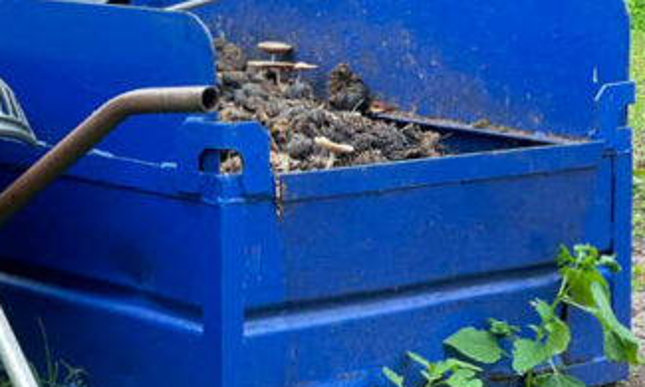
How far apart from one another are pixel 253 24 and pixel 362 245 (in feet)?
5.41

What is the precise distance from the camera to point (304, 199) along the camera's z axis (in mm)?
3351

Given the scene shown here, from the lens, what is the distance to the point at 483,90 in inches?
170

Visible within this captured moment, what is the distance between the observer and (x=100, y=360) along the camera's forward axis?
3558mm

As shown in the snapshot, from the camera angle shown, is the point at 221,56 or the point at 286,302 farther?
the point at 221,56

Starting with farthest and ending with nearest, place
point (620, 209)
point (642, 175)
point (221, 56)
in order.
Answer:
point (642, 175) → point (221, 56) → point (620, 209)

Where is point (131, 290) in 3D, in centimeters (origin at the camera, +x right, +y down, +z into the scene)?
(-38, 19, 350)

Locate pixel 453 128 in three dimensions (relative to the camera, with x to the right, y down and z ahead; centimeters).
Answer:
(32, -16, 440)

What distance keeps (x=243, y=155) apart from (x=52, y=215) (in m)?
0.57

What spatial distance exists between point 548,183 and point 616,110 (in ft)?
0.82

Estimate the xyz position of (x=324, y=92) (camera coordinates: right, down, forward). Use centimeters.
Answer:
(1, -27, 475)

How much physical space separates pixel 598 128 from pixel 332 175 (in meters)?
0.78

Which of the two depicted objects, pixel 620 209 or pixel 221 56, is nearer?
pixel 620 209

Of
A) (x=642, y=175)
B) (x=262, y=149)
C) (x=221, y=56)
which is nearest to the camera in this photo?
(x=262, y=149)

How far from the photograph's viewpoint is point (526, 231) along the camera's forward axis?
12.4 ft

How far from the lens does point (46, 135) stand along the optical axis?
3729 mm

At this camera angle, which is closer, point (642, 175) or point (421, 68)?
point (421, 68)

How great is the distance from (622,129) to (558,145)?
0.20 metres

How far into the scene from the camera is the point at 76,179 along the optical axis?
3.58 m

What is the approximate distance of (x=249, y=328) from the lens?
3.31m

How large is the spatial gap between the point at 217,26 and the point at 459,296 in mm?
1664

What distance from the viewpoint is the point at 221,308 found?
3251 mm

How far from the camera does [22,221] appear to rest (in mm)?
3712
